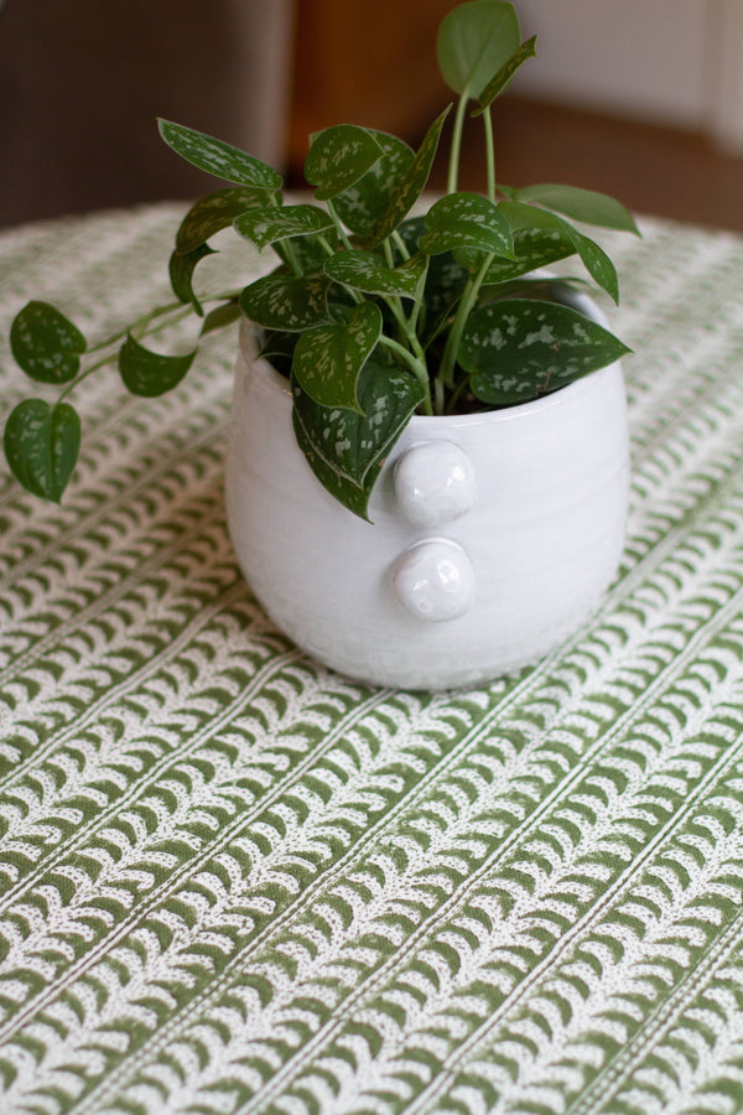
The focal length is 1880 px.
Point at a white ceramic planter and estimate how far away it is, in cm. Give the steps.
Pixel: (435, 530)
Edge pixels: (234, 545), (624, 515)
Apparent span = sqrt((624 - 234)^2 + (545 - 515)^2) = 391 px
Physical span ≈ 14.5 cm
Distance from the camera = focal length * physical span / apparent span = 1880 * 14.5 / 391 = 69.7 cm
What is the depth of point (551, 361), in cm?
68.8
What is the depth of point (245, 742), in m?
0.722
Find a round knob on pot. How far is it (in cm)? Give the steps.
Pixel: (434, 580)
Edge pixels: (409, 546), (462, 615)
Apparent span = sqrt((462 - 409)^2 + (615 - 546)^2) = 87 px
Physical span ≈ 3.1 cm
Distance from the camera = focal length * physical span / apparent span = 1880 * 3.1 / 87 = 67.0 cm
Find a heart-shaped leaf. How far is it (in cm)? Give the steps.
Pixel: (531, 349)
Edge pixels: (458, 356), (624, 345)
Apparent span = sqrt((624 - 458)^2 + (356 - 345)^2) = 166 px
Physical span ≈ 6.1 cm
Distance from the camera = focal length * physical span / apparent span = 1880 * 6.1 / 166 = 69.1 cm
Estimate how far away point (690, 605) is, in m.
0.789
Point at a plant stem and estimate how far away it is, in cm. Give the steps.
Pixel: (141, 333)
Edge pixels: (57, 399), (233, 294)
Apparent span = sqrt((233 - 57)^2 + (399 - 294)^2) = 205 px
Physical span ≈ 7.9 cm
Distance from the camera = focal length * physical span / apparent span = 1880 * 7.9 / 205 = 72.4 cm
